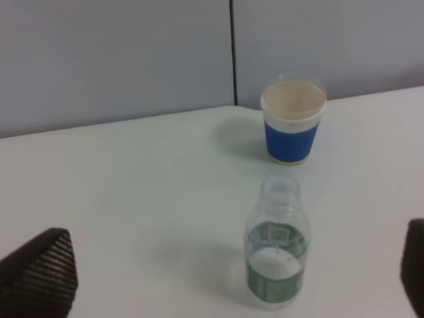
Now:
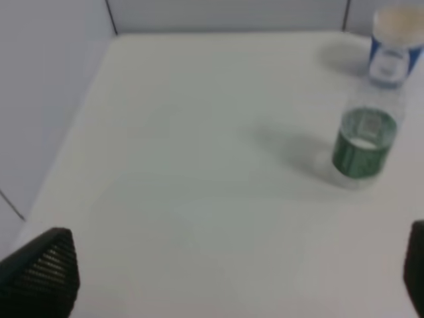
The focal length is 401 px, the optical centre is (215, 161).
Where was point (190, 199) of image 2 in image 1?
out of view
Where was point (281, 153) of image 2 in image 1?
[189, 274]
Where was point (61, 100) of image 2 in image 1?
out of view
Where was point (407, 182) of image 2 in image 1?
[329, 288]
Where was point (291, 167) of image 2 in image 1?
[203, 292]
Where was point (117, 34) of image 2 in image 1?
out of view
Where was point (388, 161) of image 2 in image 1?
[305, 264]
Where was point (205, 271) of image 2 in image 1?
out of view
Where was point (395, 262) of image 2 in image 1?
out of view
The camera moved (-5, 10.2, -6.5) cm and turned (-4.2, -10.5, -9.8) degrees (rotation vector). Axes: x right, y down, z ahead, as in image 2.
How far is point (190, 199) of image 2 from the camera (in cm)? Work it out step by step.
Match in image 1: out of view, so can't triangulate
Depth ≈ 47.2 cm
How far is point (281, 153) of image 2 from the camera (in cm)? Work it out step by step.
Match in image 1: (189, 274)
Lens distortion: small
Without the rotation = (189, 274) rotated by (4.2, 10.5, 9.8) degrees = (246, 243)
Disparity in y = 243 - 153 = 90 px
Pixels from centre = 243 - 161 = 82 px
Depth = (focal length · move down - pixels from centre · move ahead) / disparity = (401 · 10.2 - 82 · (-6.5)) / 90 = (4090.2 - (-533)) / 90 = 4623.2 / 90 = 51.4 cm
